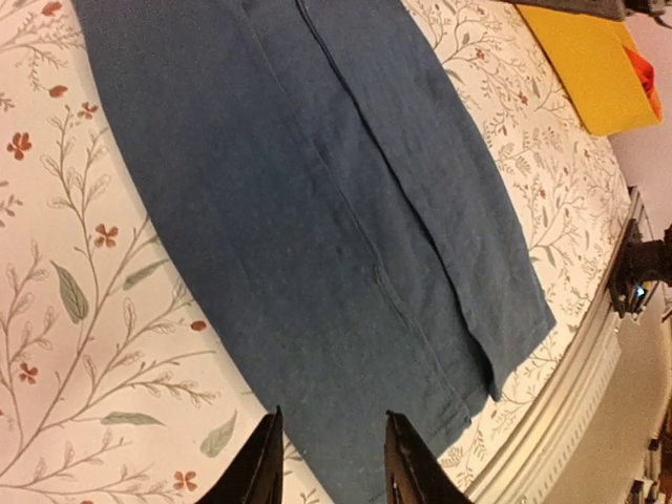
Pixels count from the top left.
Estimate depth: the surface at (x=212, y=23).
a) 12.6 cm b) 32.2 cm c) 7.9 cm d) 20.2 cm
d
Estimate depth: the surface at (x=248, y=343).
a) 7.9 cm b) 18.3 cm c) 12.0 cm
b
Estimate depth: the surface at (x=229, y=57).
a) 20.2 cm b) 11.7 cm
a
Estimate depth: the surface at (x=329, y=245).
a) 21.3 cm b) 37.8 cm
a
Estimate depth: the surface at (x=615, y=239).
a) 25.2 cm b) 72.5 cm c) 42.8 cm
c
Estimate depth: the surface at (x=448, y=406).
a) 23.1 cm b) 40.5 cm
a
